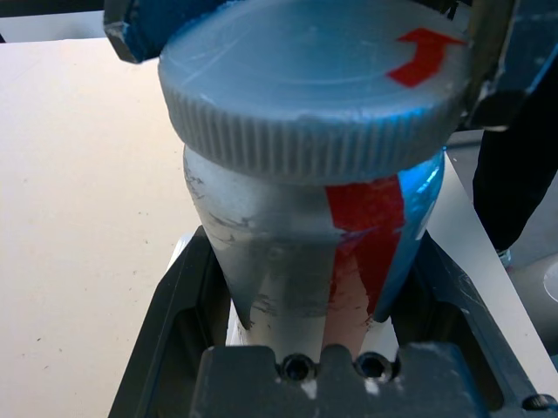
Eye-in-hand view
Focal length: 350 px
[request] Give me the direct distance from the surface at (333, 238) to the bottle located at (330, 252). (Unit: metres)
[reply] 0.004 metres
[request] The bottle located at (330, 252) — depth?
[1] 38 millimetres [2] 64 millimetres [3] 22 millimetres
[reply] [2] 64 millimetres
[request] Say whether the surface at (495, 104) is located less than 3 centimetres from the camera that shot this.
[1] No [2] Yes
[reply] [1] No
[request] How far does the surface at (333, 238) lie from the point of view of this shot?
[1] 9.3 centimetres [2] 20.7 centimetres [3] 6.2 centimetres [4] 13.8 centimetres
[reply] [3] 6.2 centimetres
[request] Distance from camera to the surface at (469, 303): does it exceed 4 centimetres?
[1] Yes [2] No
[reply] [1] Yes
